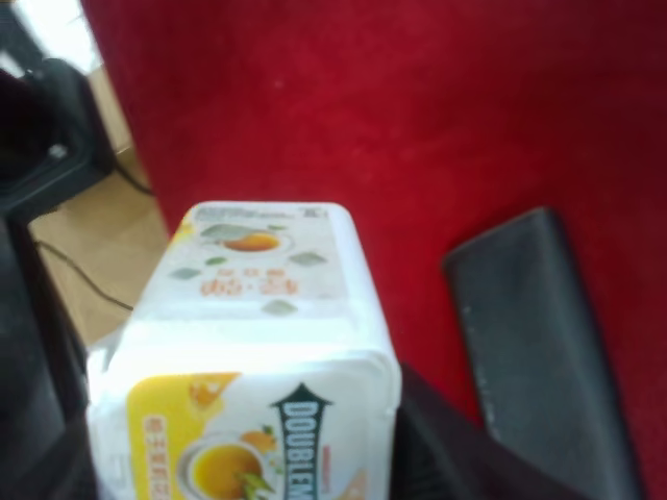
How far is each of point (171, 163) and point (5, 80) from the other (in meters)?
0.092

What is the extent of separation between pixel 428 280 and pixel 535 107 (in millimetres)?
96

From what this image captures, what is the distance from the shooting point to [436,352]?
31.3cm

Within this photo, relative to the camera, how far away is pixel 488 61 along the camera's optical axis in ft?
1.022

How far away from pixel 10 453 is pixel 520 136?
30.4cm

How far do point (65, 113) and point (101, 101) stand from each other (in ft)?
0.115

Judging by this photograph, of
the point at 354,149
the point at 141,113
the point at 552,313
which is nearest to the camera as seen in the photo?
the point at 552,313

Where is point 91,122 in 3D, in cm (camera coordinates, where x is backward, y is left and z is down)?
(-34.2, 13.2, -7.4)

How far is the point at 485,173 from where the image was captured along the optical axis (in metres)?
0.310

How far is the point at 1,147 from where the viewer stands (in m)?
0.312

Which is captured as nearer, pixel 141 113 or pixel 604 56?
pixel 604 56

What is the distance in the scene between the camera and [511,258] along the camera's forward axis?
292 mm

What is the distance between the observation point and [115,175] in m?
0.383

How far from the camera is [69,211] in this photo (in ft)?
1.304

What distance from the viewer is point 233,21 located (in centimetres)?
35.7

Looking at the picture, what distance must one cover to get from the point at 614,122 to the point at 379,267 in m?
0.127

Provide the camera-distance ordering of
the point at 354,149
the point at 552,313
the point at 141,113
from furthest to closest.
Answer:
the point at 141,113 > the point at 354,149 > the point at 552,313

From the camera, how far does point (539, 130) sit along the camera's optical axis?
0.303 metres

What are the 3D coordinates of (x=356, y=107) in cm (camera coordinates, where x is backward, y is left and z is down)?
(-33.2, -0.9, -8.0)

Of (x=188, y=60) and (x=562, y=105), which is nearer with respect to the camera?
(x=562, y=105)

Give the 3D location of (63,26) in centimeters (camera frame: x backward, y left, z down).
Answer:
(-38.5, 16.5, -14.1)

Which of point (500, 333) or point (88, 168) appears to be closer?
point (500, 333)

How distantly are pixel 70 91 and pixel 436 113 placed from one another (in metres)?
0.189
